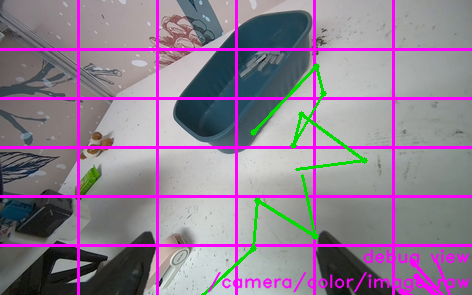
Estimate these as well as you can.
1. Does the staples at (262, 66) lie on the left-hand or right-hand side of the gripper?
right
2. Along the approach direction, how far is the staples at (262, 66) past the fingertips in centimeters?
30.3 cm
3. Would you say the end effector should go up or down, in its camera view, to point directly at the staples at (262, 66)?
up
